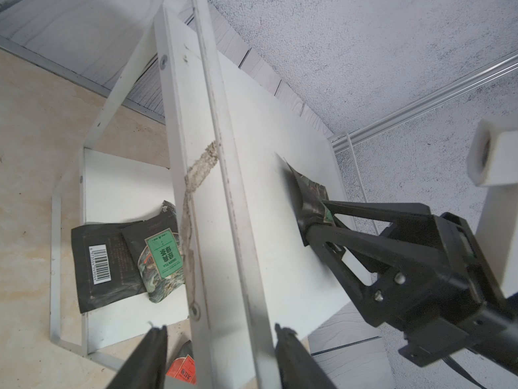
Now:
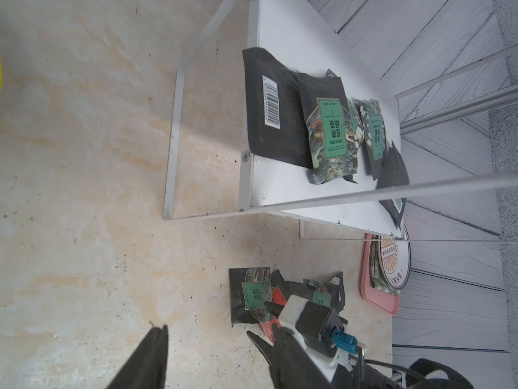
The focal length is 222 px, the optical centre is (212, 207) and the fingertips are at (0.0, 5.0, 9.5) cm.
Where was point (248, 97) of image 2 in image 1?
[77, 268]
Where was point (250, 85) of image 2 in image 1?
[78, 259]
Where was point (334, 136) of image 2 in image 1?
[167, 260]
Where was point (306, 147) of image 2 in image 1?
[141, 280]
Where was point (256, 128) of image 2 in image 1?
[86, 291]
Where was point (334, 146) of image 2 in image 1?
[168, 266]
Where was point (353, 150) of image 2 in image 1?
[188, 258]
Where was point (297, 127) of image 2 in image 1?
[129, 269]
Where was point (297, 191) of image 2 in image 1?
[138, 315]
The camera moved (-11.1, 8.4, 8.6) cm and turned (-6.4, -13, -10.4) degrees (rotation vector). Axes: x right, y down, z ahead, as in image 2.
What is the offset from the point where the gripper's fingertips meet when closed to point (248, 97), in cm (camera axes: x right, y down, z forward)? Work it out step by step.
In image 1: (77, 268)
Lens distortion: small, but non-square pixels can throw off triangulation
Depth by eye ≈ 16.1 cm
Right of the camera ≈ 2.6 cm
Down from the camera ≈ -7.5 cm
Offset = (right, down, depth) − fingertips = (2.6, -7.5, 16.1) − (0.0, 5.0, 9.5) = (2.6, -12.5, 6.6) cm
If I closed now, would that point be between the fingertips? no
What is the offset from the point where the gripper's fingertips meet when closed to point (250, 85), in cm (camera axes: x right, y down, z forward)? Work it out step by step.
In image 1: (78, 259)
Lens distortion: small, but non-square pixels can throw off triangulation
Depth by eye ≈ 16.2 cm
Right of the camera ≈ 2.7 cm
Down from the camera ≈ -8.3 cm
Offset = (right, down, depth) − fingertips = (2.7, -8.3, 16.2) − (0.0, 5.0, 9.5) = (2.7, -13.3, 6.7) cm
If I closed now, would that point be between the fingertips? no
